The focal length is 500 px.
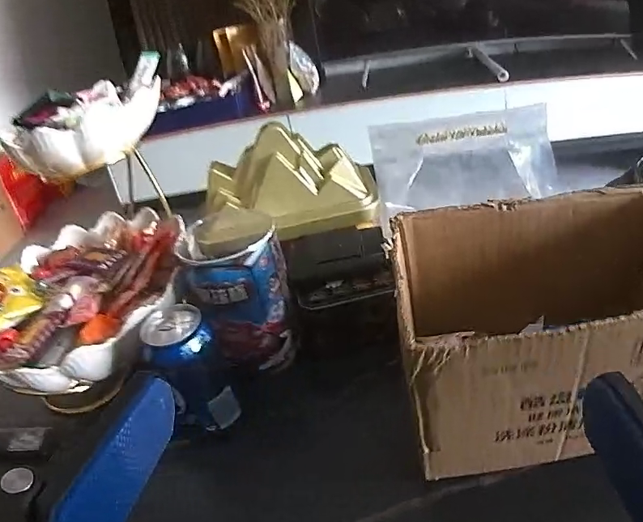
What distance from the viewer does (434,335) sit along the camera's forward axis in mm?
441

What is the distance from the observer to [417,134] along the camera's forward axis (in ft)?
1.690

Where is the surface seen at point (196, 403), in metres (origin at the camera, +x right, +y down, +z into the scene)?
(-0.107, 0.119, 0.399)

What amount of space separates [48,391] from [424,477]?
339 mm

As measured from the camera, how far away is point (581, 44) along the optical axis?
147.9 centimetres

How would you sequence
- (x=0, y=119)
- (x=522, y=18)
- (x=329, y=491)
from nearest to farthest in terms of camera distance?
(x=329, y=491) → (x=522, y=18) → (x=0, y=119)

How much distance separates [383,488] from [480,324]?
0.564 ft

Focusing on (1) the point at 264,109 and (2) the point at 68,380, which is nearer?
(2) the point at 68,380

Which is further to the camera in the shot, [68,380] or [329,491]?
[68,380]

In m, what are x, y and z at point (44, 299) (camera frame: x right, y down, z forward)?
(-0.303, 0.044, 0.481)

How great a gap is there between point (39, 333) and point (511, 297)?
445 mm

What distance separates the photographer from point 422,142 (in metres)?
0.518

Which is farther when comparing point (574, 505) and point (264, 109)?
point (264, 109)

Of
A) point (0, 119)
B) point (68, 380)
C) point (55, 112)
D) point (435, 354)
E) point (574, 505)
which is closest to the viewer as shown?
point (435, 354)

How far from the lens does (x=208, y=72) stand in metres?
1.650

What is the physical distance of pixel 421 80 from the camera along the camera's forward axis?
1.442m

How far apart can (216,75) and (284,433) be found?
149.3 centimetres

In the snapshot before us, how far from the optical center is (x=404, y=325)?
282 millimetres

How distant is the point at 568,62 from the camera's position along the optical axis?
4.559ft

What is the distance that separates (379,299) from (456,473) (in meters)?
0.181

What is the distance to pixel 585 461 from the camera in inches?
12.54

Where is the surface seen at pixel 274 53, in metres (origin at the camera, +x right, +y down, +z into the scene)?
(-0.162, -0.652, 1.480)

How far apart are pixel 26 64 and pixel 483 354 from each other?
3.045m
